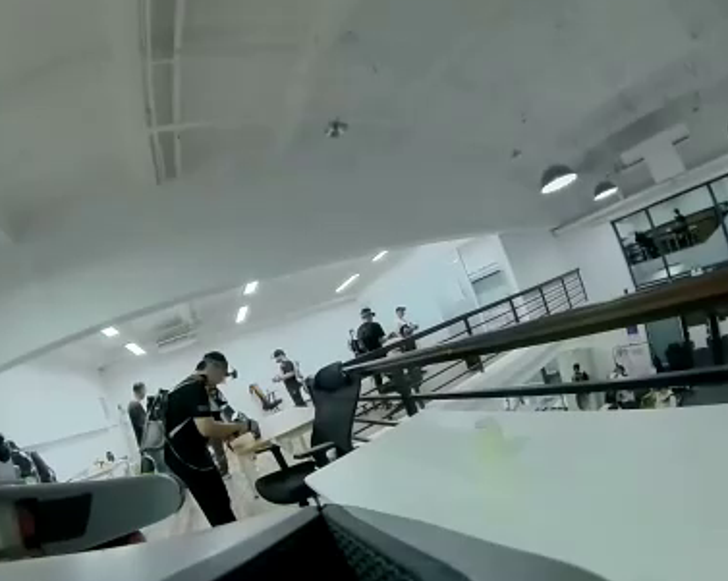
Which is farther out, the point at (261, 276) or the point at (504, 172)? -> The point at (504, 172)
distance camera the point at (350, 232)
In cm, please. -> 354 cm
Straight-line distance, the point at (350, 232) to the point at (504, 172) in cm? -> 314 cm
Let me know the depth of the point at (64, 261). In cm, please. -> 194 cm
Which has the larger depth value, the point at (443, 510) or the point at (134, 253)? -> The point at (134, 253)
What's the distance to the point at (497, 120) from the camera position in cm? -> 381 cm
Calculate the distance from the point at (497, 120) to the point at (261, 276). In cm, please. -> 372 cm
